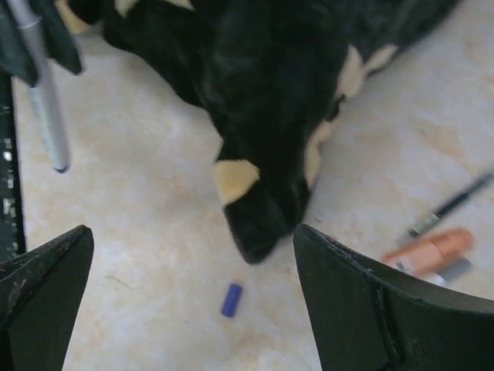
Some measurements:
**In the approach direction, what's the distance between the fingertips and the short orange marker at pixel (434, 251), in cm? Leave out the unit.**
7.0

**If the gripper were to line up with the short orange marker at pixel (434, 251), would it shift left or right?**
right

